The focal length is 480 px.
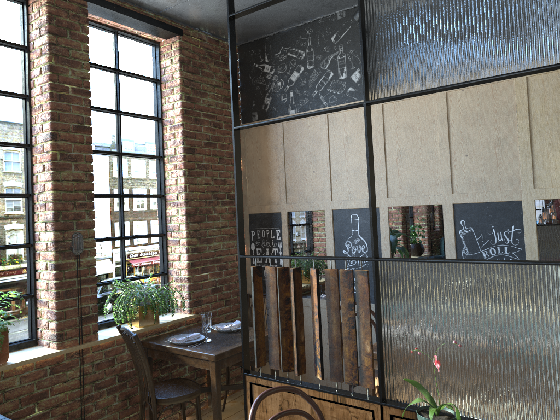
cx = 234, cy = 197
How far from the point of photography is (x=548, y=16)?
1.66 metres

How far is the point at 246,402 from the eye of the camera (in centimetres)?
244

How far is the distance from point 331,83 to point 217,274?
195cm

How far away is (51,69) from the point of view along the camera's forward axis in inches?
126

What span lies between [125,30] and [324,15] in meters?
1.69

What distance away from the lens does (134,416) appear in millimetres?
3543

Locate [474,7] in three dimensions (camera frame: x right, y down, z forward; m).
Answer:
(0.90, -0.71, 1.81)

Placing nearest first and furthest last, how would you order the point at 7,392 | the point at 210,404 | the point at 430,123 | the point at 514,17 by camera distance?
the point at 514,17 → the point at 7,392 → the point at 430,123 → the point at 210,404

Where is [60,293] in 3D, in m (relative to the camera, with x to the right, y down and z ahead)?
(-1.13, 0.63, 3.14)

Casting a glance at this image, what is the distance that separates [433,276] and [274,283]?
2.48 ft

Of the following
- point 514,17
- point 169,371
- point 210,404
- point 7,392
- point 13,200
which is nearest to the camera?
point 514,17

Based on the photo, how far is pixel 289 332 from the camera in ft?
7.60

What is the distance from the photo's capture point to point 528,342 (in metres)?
1.70

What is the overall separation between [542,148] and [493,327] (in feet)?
6.27

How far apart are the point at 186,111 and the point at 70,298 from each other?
183 cm

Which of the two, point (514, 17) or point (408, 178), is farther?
point (408, 178)

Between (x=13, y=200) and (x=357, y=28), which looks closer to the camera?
(x=13, y=200)

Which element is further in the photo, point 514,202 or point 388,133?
point 388,133

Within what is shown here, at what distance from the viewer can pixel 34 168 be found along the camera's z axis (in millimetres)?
3290

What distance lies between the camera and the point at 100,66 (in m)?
3.80

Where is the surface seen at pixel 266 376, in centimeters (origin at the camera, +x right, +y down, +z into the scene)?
(16, 88, 238)

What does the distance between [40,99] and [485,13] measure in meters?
2.67

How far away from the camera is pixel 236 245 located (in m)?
4.58
